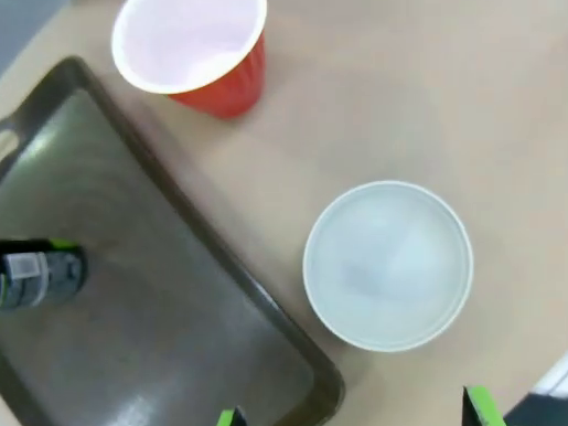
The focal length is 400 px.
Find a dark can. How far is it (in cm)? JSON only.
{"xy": [32, 278], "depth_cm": 21.6}
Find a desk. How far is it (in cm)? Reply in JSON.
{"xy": [512, 147], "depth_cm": 29.7}
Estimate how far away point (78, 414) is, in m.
0.296
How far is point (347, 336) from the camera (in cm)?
27.1
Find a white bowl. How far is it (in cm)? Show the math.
Position in the image: (387, 265)
Edges: (388, 181), (388, 351)
Size in the image = 351 - 181 = 170 px
True size ≈ 12.1 cm
Distance = focal length · true size / size in the image = 400 · 12.1 / 170 = 28.5 cm
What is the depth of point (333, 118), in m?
0.288
